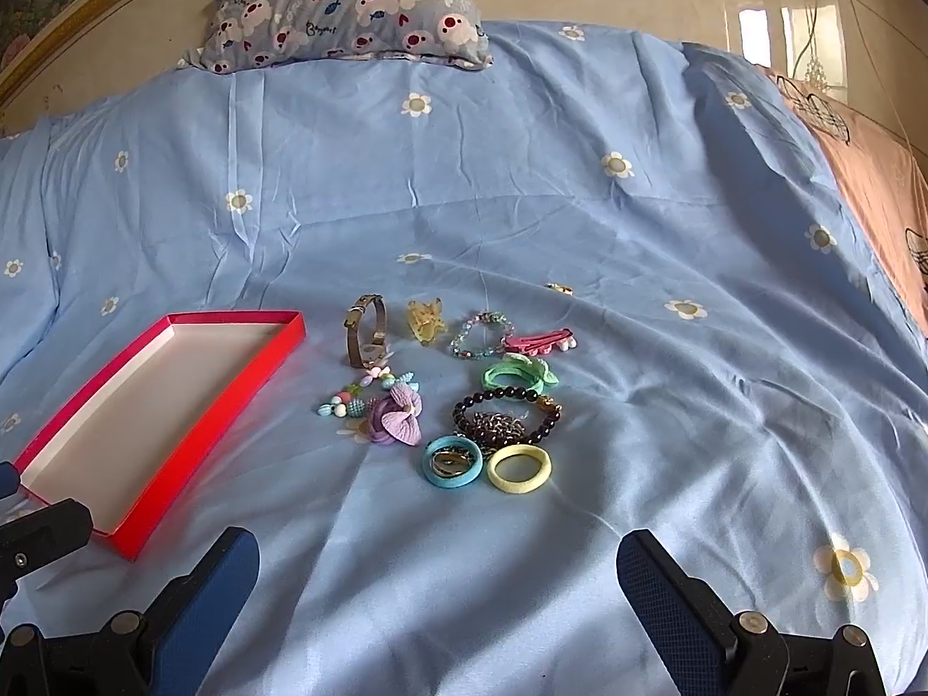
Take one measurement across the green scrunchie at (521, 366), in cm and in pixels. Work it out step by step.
Actual size: about 5.1 cm
Opposite edges: (486, 370), (554, 375)
Size in the image = sqrt((554 - 486)^2 + (375 - 370)^2) = 68 px
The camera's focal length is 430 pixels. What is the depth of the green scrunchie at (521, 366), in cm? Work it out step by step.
Depth = focal length * actual size / size in the image = 430 * 5.1 / 68 = 32.2 cm
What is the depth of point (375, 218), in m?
0.594
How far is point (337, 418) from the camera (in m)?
0.310
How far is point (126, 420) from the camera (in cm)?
33.8
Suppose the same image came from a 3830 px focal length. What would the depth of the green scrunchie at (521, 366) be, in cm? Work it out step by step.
Depth = focal length * actual size / size in the image = 3830 * 5.1 / 68 = 287.2 cm
